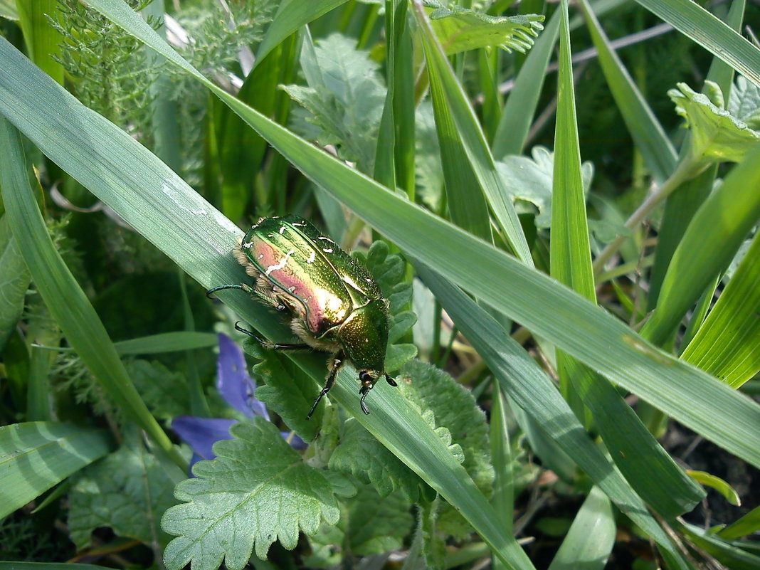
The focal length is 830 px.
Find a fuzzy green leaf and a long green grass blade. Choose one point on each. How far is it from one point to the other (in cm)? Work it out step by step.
Fuzzy green leaf: pixel (340, 99), depth ≈ 10.2 cm
Long green grass blade: pixel (526, 93), depth ≈ 10.4 cm
Gap across the image ≈ 2.3 cm
Depth gap = 10.4 - 10.2 = 0.2 cm
Total distance = sqrt(gap across the image^2 + depth gap^2) = sqrt(2.3^2 + 0.2^2) = 2.3 cm
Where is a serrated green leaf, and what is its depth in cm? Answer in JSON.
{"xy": [458, 425], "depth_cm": 8.4}
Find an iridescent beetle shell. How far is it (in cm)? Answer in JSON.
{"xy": [319, 295], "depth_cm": 8.1}
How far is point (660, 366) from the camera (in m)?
0.070
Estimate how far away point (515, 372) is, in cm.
8.2
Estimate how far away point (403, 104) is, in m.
0.094
